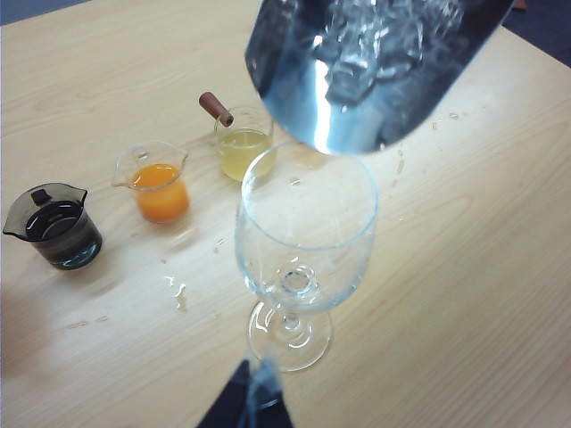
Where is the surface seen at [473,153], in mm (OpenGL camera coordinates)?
(214, 73, -483)

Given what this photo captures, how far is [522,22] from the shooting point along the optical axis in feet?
6.668

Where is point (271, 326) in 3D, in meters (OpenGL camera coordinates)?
(-0.019, -0.097, -0.351)

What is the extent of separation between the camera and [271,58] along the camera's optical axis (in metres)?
0.183

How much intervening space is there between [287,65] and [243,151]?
0.786 feet

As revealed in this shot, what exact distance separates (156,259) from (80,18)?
16.88 inches

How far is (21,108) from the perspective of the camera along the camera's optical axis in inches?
19.11

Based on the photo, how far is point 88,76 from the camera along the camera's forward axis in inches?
20.58

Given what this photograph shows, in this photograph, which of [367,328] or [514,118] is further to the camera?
[514,118]

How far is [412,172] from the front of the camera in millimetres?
462

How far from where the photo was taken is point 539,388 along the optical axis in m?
0.337

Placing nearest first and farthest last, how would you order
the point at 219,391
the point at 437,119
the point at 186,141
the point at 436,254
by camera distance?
the point at 219,391 → the point at 436,254 → the point at 186,141 → the point at 437,119

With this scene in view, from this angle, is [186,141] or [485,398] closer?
[485,398]

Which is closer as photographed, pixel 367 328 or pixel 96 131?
pixel 367 328

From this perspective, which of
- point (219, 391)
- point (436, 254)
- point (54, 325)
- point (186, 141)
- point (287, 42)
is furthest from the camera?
point (186, 141)

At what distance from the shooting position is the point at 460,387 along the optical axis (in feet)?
1.097

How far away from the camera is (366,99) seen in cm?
18.1

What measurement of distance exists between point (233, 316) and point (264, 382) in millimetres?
62

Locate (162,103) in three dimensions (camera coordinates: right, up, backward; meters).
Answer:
(-0.161, 0.138, -0.502)

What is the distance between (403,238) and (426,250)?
0.025 metres

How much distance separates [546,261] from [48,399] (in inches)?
18.14

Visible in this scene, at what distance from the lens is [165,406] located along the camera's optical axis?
12.40 inches

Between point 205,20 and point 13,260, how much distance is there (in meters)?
0.425
